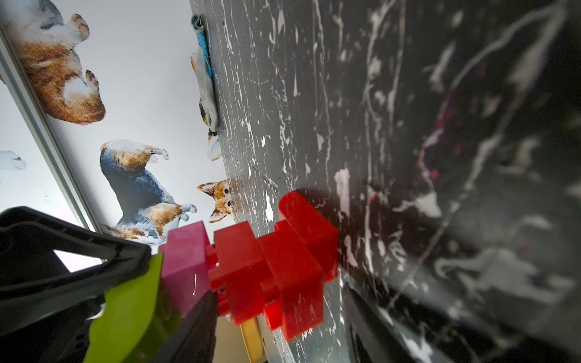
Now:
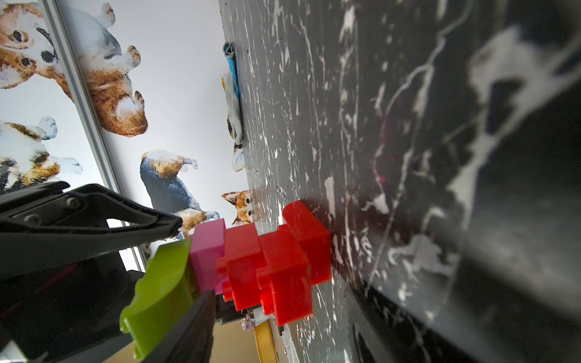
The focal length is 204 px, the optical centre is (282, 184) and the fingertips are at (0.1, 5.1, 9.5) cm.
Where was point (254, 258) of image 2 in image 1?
[255, 268]
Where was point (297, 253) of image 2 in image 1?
[310, 261]
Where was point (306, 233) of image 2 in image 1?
[311, 232]
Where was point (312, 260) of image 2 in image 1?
[321, 264]
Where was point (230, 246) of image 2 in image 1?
[223, 255]
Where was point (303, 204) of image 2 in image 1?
[304, 199]
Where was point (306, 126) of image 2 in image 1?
[309, 109]
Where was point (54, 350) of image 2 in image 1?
out of view
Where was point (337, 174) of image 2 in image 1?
[355, 167]
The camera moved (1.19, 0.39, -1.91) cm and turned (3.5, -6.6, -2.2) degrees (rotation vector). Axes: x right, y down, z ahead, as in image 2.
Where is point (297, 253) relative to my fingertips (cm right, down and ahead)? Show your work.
Match in image 1: (310, 261)
Lens distortion: small
With the camera's turn undone = (310, 261) rotated by (-3.5, 6.6, 2.2) degrees = (332, 279)
Disparity in x = 332 - 297 = 35 px
Pixels from centre = 332 - 282 = 50 px
Depth = (focal length * move right - pixels from centre * move ahead) / disparity = (204 * 1.19 - 50 * (-1.91)) / 35 = (242.76 - (-95.5)) / 35 = 338.26 / 35 = 9.7 cm
Right of the camera ≈ 0.7 cm
Down from the camera ≈ 3.1 cm
Offset = (right, down, depth) - fingertips = (0.7, 3.1, 9.7) - (0.1, 5.1, 9.5) = (0.6, -2.0, 0.2) cm
Is that point where the fingertips would close? maybe
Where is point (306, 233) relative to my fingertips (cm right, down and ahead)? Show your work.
Match in image 1: (311, 232)
Lens distortion: small
With the camera's turn undone = (311, 232) rotated by (-3.5, 6.6, 2.2) degrees = (334, 248)
Disparity in x = 334 - 306 = 28 px
Pixels from centre = 334 - 282 = 52 px
Depth = (focal length * move right - pixels from centre * move ahead) / disparity = (204 * 1.19 - 52 * (-1.91)) / 28 = (242.76 - (-99.32)) / 28 = 342.08 / 28 = 12.2 cm
Right of the camera ≈ 1.4 cm
Down from the camera ≈ 2.7 cm
Offset = (right, down, depth) - fingertips = (1.4, 2.7, 12.2) - (0.1, 5.1, 9.5) = (1.3, -2.4, 2.7) cm
Is that point where the fingertips would close? no
